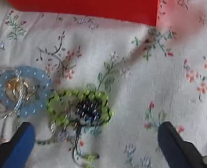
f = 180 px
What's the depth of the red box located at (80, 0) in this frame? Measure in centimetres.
About 15.8 centimeters
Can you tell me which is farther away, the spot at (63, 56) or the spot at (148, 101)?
The spot at (63, 56)
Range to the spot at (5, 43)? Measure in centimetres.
About 20.8 centimeters
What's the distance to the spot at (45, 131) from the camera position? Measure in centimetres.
About 17.7 centimeters
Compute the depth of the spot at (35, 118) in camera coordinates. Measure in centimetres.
About 18.3 centimeters
